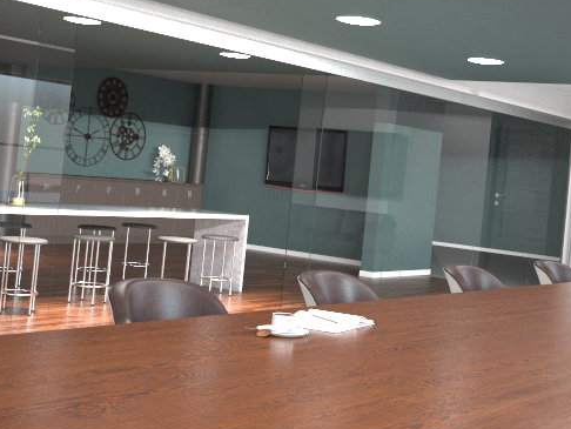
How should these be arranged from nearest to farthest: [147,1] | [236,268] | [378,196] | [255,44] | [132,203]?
[147,1] < [255,44] < [378,196] < [236,268] < [132,203]

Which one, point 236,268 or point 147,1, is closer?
point 147,1

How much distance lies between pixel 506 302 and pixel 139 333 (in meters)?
1.92

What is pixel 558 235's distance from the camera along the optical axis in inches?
438

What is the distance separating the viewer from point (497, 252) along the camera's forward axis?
997 cm

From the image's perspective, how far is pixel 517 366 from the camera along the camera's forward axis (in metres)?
2.74

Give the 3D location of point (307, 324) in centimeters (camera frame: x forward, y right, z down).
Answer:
(310, 7, 32)

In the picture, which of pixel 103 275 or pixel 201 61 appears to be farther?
pixel 103 275

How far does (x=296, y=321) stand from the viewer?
312 cm

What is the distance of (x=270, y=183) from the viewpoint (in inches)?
558

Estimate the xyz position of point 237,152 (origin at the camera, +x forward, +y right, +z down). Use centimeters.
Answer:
(1465, -66, -87)

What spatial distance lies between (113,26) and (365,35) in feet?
6.37

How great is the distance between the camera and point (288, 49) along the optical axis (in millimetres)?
7072

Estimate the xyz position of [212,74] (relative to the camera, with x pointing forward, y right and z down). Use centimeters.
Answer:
(1300, -90, -174)

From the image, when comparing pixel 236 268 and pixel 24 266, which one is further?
pixel 236 268

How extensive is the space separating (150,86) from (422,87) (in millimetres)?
6471

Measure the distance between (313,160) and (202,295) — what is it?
13.1 feet

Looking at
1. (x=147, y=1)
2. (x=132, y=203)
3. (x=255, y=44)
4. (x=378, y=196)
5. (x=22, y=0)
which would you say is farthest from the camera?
(x=132, y=203)

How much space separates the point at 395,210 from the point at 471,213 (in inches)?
52.6

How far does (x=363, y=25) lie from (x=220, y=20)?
955 millimetres

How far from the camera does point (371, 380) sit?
94.7 inches

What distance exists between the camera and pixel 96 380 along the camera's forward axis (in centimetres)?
219

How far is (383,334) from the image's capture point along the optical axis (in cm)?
311
